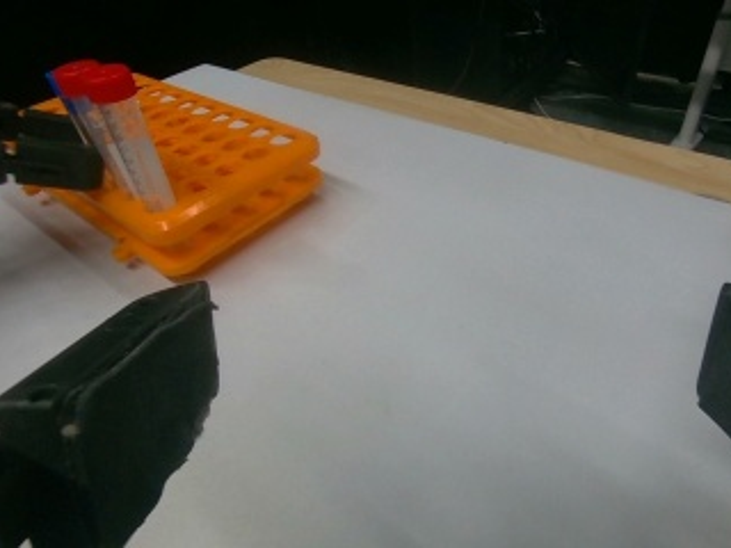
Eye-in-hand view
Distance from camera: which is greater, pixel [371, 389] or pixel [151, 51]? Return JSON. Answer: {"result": "pixel [151, 51]"}
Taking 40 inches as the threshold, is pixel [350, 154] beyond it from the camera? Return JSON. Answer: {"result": false}
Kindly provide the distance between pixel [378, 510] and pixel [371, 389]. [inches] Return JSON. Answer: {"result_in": 2.2}
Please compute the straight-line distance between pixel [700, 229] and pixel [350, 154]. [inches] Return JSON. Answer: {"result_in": 9.9}
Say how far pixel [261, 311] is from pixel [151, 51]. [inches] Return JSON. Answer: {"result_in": 45.6}
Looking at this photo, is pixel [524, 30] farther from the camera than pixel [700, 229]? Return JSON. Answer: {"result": true}
